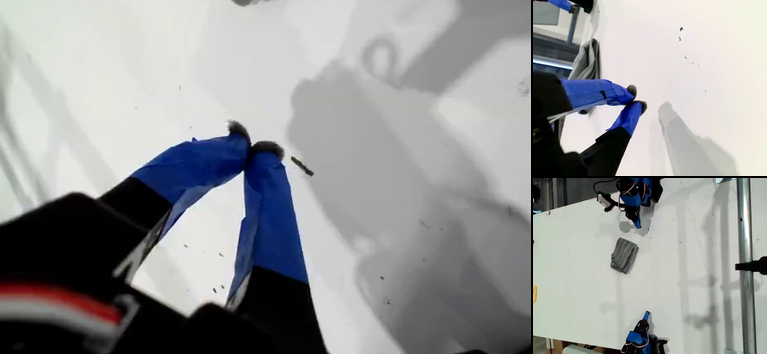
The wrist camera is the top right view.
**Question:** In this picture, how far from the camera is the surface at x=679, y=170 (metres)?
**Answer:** 0.131 metres

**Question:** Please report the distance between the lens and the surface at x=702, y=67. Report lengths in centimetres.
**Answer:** 13.2 centimetres

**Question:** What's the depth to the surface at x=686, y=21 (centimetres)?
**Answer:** 15.5 centimetres

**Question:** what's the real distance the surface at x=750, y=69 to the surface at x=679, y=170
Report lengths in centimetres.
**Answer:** 9.1 centimetres

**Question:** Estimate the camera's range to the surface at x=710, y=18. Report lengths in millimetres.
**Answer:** 134 millimetres

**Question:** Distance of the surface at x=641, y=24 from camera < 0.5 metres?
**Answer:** yes

